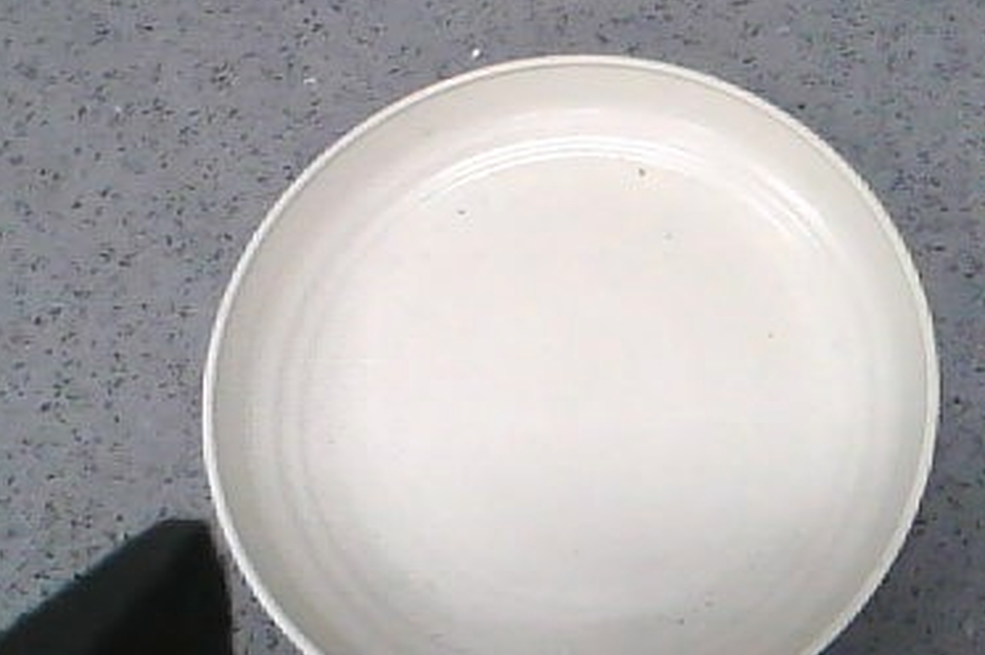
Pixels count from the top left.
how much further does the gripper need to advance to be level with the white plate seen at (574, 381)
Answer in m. Something like 0.231 m.
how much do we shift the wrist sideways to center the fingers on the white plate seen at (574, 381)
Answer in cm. Something like 2.3 cm to the left.
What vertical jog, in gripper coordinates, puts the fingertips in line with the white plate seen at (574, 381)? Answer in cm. Move 9.5 cm down.
